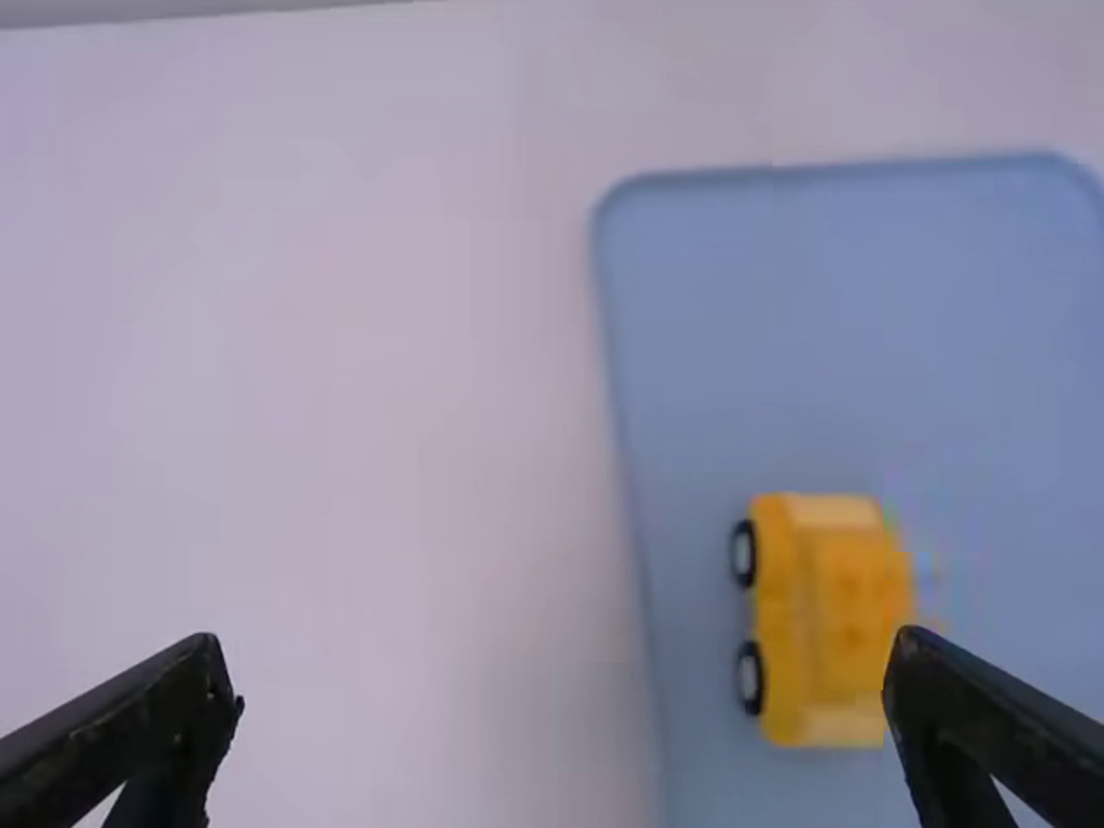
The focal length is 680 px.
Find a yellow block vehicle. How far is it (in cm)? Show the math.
Position in the image: (821, 568)
Edges: (822, 495), (822, 746)
Size in the image = 746 − 495 = 251 px
True size ≈ 9.2 cm
Depth = focal length × true size ÷ size in the image = 680 × 9.2 ÷ 251 = 24.9 cm
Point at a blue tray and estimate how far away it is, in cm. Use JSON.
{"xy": [884, 328], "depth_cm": 32.9}
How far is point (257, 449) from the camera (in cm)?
30.6
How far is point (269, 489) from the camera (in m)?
0.300
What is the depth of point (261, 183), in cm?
35.1
